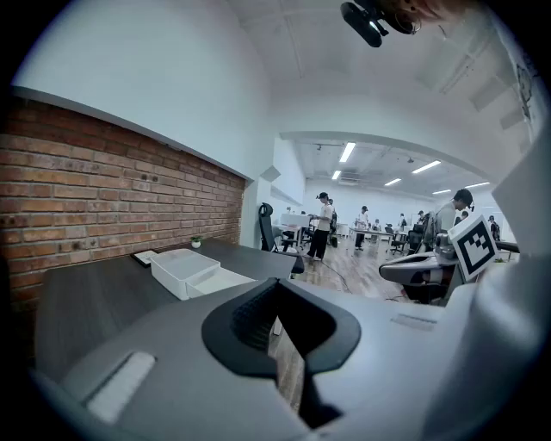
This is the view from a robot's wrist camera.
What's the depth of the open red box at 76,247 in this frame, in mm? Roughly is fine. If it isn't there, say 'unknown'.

unknown

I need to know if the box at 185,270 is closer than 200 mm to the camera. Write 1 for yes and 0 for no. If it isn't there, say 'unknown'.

0

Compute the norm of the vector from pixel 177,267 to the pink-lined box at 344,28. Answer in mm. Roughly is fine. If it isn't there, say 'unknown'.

unknown

